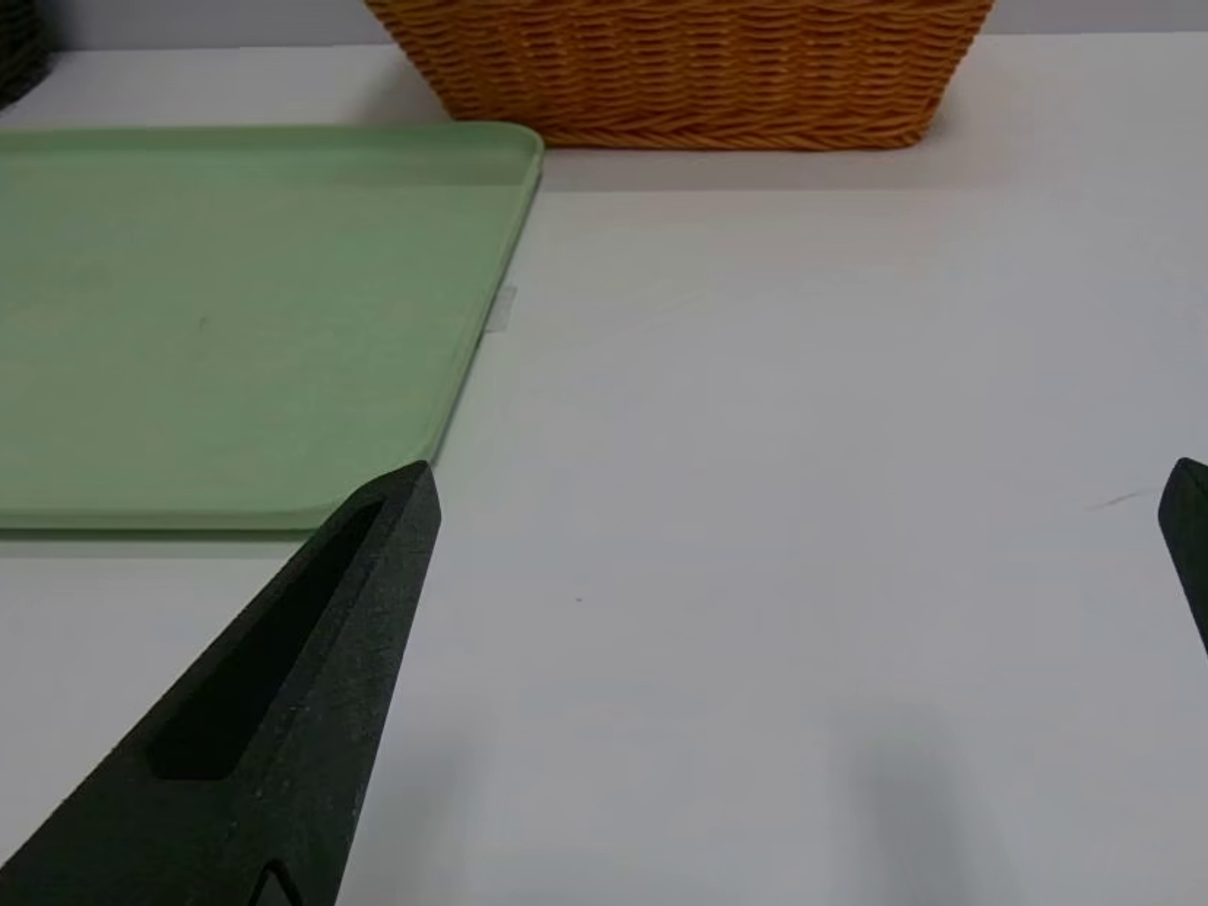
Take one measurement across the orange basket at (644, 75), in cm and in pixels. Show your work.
Actual span ≈ 23.3 cm
Opposite edges: (424, 75), (951, 75)
Apparent span = 951 - 424 = 527 px
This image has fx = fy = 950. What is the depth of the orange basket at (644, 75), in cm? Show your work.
Distance from the camera = focal length · actual span / apparent span = 950 · 23.3 / 527 = 42.0 cm
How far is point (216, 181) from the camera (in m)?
0.42
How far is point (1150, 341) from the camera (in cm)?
32.2
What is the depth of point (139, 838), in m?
0.07
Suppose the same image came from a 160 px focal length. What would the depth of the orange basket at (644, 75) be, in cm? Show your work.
Distance from the camera = focal length · actual span / apparent span = 160 · 23.3 / 527 = 7.1 cm
